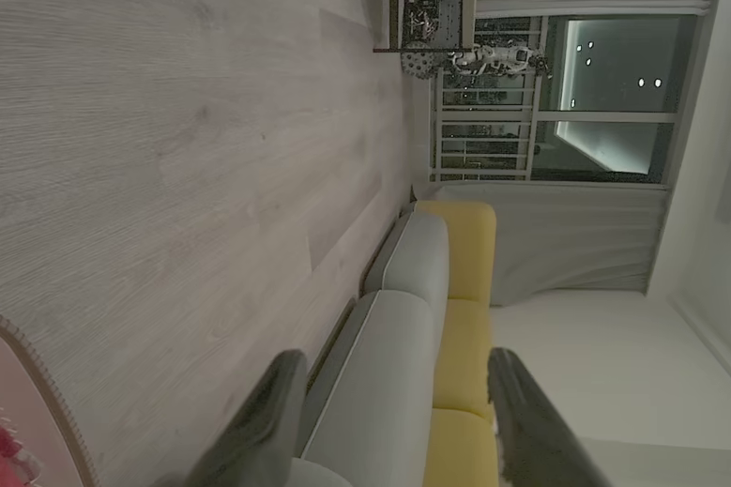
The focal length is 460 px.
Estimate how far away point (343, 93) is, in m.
1.660
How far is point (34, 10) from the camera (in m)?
0.474
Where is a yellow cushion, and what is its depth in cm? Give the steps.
Pixel: (467, 217)
Edge pixels: (453, 297), (456, 202)
Span in the image = √((456 − 453)² + (297 − 202)²) = 95 px
Real span ≈ 64.3 cm
Depth = focal length × real span / span in the image = 460 × 64.3 / 95 = 311.3 cm
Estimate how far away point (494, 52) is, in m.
2.881
